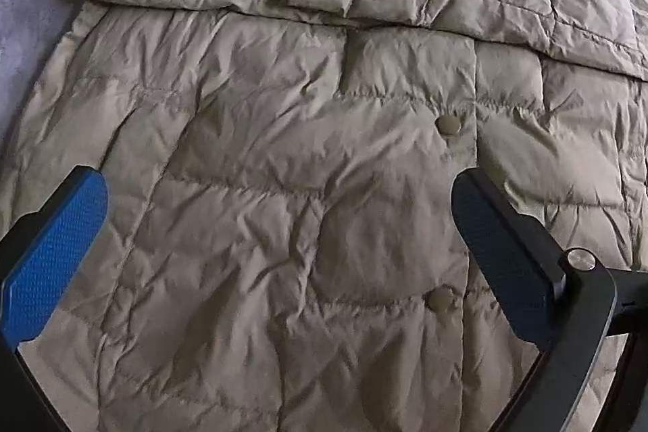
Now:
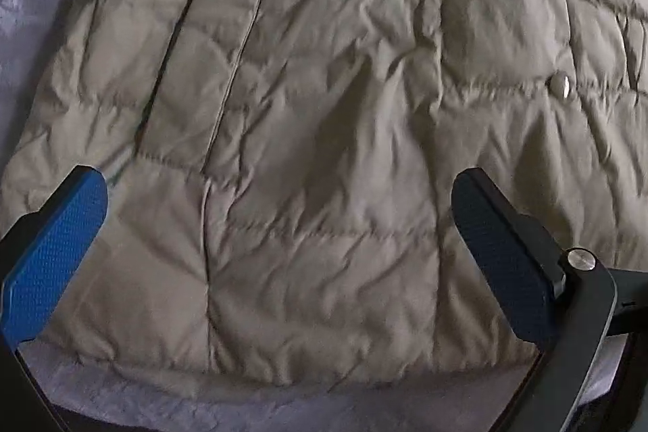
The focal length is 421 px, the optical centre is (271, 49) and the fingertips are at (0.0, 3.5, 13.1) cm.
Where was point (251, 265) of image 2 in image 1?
[129, 406]
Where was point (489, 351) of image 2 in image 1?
out of view
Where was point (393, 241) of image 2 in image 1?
[240, 413]
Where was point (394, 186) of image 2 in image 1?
[246, 373]
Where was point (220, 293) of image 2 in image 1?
[107, 417]
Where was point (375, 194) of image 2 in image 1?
[227, 379]
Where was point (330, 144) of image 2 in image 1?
[194, 336]
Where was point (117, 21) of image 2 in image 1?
[35, 195]
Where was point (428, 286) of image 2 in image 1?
out of view
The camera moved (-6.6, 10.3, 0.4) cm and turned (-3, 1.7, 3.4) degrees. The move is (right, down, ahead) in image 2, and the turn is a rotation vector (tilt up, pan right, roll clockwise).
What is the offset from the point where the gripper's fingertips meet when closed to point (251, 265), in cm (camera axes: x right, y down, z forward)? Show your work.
Same point in image 1: (129, 406)
Lens distortion: too large to triangulate
Estimated depth ≈ 17.3 cm
Right of the camera ≈ -0.9 cm
Down from the camera ≈ 9.8 cm
From the fingertips = (right, down, depth) − fingertips = (-0.9, 9.8, 17.3) − (0.0, 3.5, 13.1) = (-0.9, 6.3, 4.2) cm
Between the fingers? no
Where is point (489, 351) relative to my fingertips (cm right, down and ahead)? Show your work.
Same point in image 1: out of view, so can't triangulate
Estimated depth ≈ 14.0 cm
Right of the camera ≈ 10.3 cm
Down from the camera ≈ 14.3 cm
From the fingertips = (right, down, depth) − fingertips = (10.3, 14.3, 14.0) − (0.0, 3.5, 13.1) = (10.3, 10.8, 0.9) cm
Between the fingers? no
